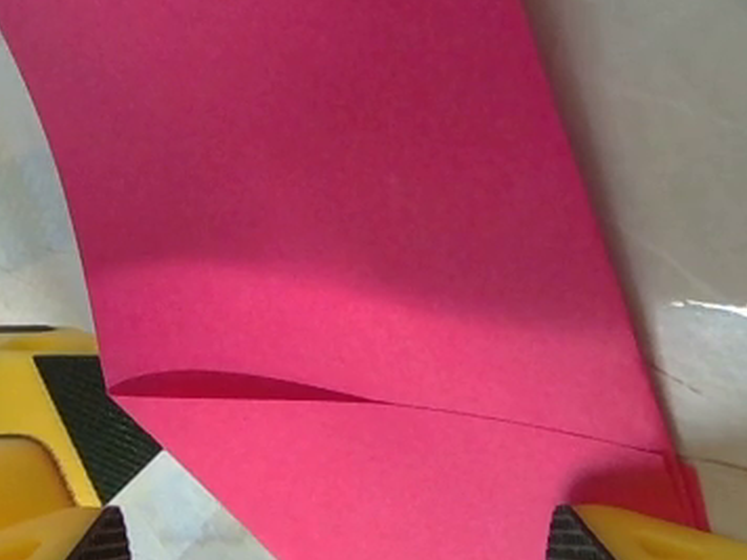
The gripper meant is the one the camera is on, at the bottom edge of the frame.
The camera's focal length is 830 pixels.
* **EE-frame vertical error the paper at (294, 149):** up by 4 centimeters
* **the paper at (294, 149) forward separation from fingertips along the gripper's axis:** 2 centimeters
